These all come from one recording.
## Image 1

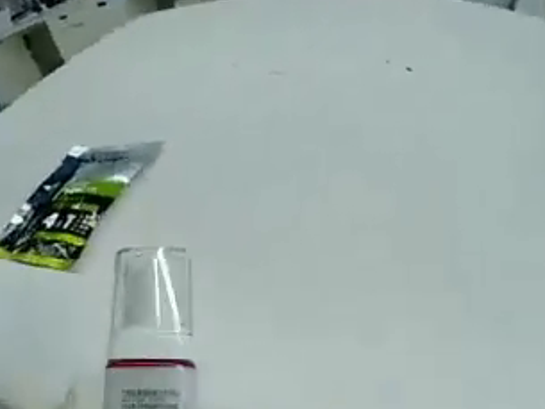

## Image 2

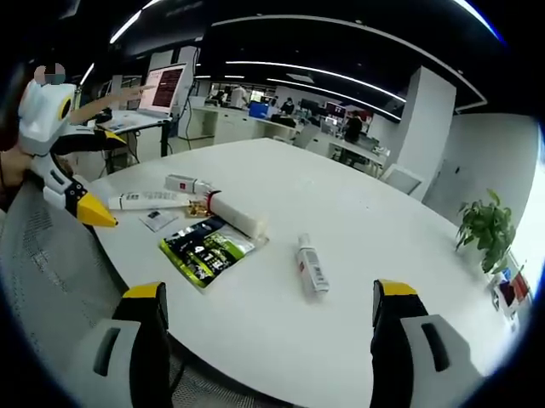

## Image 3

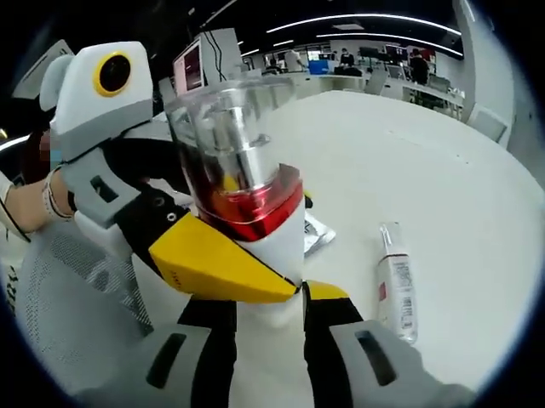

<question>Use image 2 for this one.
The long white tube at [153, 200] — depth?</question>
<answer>30.9 cm</answer>
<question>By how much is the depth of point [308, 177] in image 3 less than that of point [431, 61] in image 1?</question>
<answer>17.0 cm</answer>
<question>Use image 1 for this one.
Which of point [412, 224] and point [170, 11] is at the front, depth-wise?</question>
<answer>point [412, 224]</answer>
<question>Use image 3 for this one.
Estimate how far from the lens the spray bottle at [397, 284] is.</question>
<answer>10.7 cm</answer>
